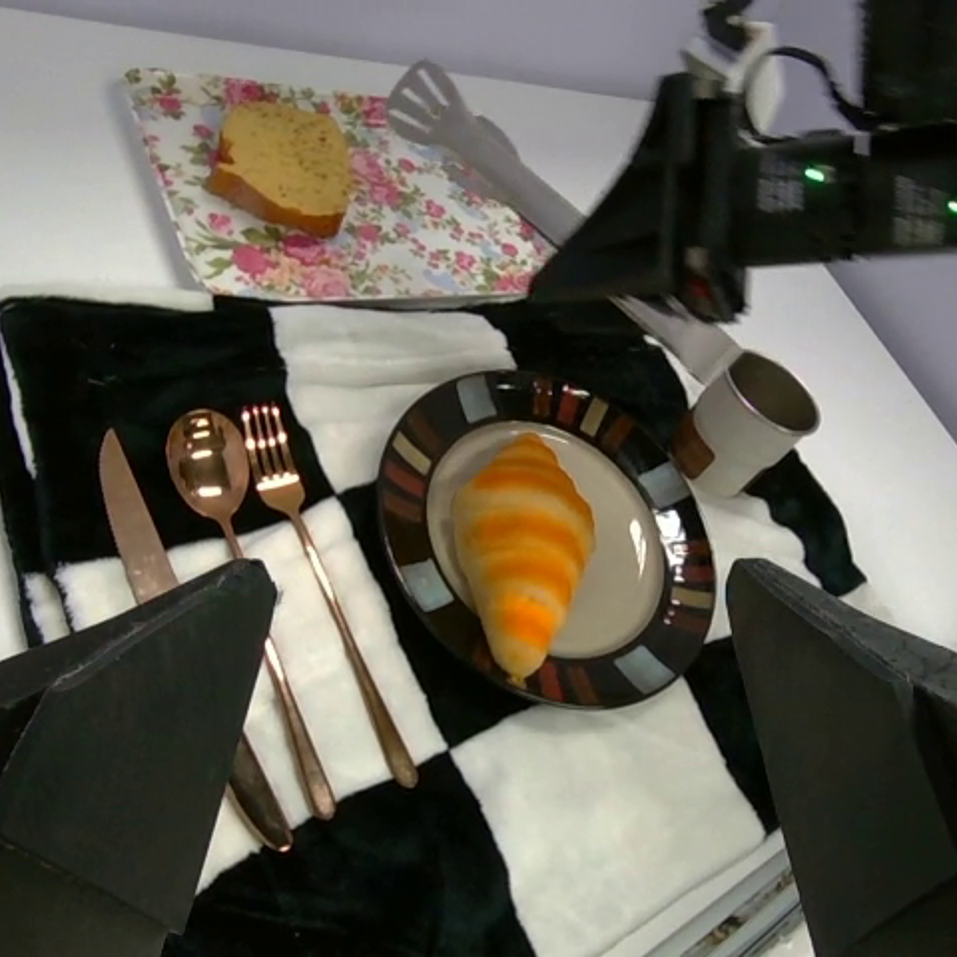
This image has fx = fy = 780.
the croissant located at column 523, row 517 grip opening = 7.3cm.
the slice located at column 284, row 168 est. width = 8.5cm.
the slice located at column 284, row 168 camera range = 52.1cm.
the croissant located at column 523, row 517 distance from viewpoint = 41.1cm.
